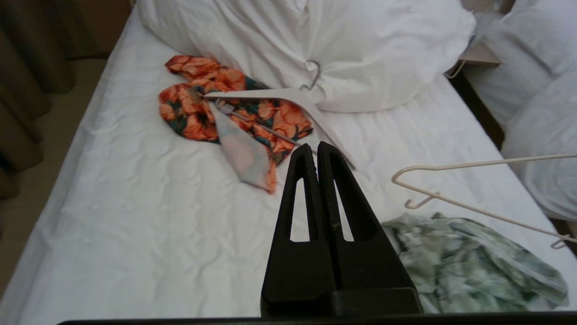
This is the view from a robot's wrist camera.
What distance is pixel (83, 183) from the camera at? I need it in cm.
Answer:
about 59.0 centimeters
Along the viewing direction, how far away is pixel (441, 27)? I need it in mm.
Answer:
about 862 millimeters
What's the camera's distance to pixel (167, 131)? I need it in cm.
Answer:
about 71.1 centimeters
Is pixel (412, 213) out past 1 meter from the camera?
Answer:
no
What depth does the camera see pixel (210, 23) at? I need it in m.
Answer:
about 0.805 meters
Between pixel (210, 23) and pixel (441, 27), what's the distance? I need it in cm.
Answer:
about 67.7 centimeters
